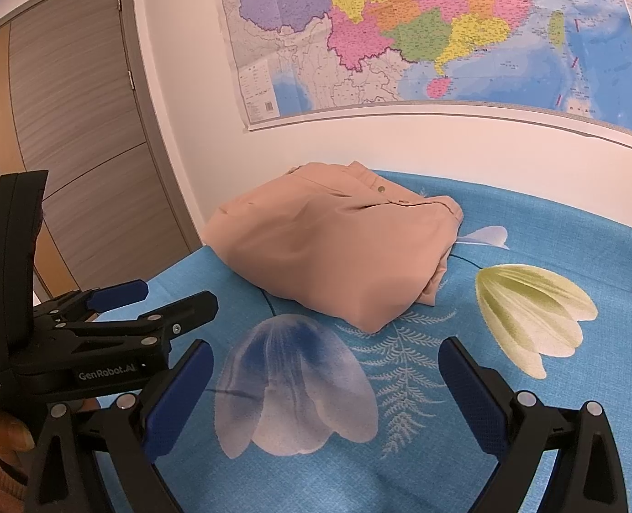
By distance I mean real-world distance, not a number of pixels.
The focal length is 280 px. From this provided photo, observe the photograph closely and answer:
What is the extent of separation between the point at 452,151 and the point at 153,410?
40.8 cm

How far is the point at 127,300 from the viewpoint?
0.200 meters

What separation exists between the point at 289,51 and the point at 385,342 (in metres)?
0.528

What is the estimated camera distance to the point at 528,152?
0.830ft

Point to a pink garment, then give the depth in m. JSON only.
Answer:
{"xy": [337, 251], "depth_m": 0.254}

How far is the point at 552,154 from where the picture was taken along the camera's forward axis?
0.228m

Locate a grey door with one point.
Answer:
(81,151)

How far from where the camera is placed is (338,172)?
1.444 ft

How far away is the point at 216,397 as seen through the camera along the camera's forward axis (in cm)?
20.1

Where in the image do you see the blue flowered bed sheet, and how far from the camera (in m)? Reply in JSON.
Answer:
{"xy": [414, 493], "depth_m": 0.111}

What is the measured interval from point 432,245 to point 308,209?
152 mm

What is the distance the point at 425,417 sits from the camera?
15.3 cm

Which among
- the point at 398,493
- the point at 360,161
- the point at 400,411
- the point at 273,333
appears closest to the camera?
the point at 398,493

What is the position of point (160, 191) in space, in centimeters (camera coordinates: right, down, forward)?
(-74.7, -31.6, 118.5)

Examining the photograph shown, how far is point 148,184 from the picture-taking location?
44.53 inches

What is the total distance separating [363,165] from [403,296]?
283mm

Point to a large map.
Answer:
(460, 37)

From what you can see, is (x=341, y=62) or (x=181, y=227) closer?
(x=341, y=62)

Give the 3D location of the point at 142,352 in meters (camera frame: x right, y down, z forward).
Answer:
(-0.069, 0.037, 0.092)

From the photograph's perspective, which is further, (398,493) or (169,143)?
(169,143)

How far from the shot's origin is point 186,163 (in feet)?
3.933
